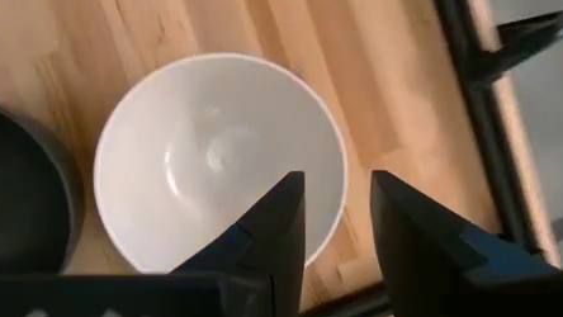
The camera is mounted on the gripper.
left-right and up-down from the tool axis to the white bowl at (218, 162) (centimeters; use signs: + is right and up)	-7.8, -9.2
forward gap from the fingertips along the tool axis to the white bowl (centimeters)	19.5
